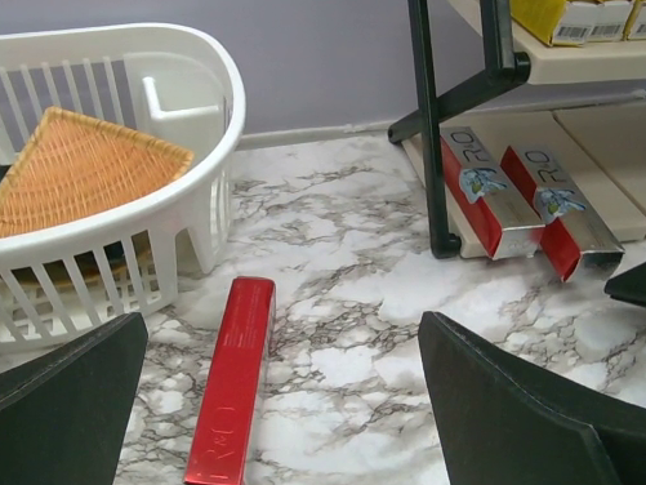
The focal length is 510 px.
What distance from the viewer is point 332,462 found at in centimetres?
39.9

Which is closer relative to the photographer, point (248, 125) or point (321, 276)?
point (321, 276)

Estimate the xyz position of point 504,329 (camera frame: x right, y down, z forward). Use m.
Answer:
(0.179, 0.086, 0.503)

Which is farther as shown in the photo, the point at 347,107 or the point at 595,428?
the point at 347,107

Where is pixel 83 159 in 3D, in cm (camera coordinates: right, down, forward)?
(-26.0, -9.0, 53.7)

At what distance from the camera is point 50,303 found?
390 mm

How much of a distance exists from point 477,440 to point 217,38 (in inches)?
23.85

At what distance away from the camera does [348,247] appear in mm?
567

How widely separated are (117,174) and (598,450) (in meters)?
0.532

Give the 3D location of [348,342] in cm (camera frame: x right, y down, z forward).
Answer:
(2.4, 9.5, 48.0)

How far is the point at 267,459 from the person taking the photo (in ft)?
1.300

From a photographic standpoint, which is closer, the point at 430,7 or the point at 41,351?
the point at 41,351

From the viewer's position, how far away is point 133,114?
614 millimetres

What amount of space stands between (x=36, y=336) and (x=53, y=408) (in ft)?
1.273

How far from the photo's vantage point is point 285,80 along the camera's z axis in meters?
0.676

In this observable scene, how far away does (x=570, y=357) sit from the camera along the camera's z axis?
0.486 metres

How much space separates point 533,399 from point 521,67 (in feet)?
1.261

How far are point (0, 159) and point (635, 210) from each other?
2.442ft

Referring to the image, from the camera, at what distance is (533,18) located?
426 mm

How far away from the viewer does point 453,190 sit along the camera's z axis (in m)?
0.582

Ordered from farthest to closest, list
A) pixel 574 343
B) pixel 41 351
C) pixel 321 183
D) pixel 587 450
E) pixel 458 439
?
pixel 321 183 > pixel 574 343 > pixel 41 351 > pixel 458 439 > pixel 587 450

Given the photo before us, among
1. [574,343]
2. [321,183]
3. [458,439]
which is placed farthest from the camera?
[321,183]

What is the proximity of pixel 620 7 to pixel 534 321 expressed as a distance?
0.284m
